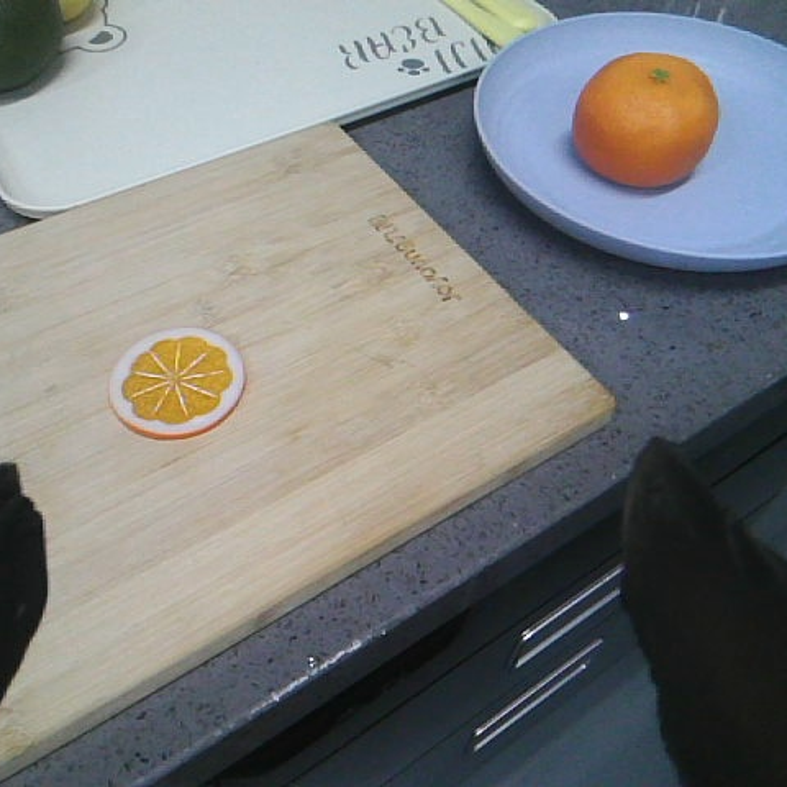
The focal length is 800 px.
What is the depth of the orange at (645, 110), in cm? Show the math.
Actual size ≈ 6.8 cm
Edge pixels: (645, 53), (645, 186)
Size in pixels = 186 - 53 = 133 px
Distance = focal length · actual size / size in pixels = 800 · 6.8 / 133 = 40.9 cm
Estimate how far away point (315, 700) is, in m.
0.297
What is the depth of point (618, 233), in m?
0.423
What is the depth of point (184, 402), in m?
0.339
